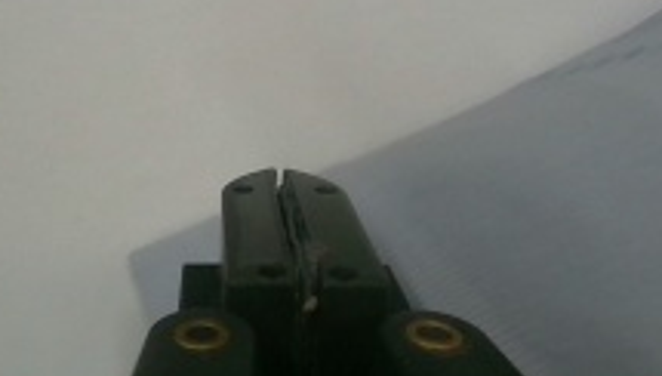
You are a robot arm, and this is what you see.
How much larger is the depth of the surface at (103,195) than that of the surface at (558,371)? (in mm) 26 mm
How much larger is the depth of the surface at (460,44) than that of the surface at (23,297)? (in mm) 48 mm
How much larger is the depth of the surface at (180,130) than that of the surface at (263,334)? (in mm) 116 mm
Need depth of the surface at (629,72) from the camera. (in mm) 209 mm
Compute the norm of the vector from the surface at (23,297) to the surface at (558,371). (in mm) 133 mm
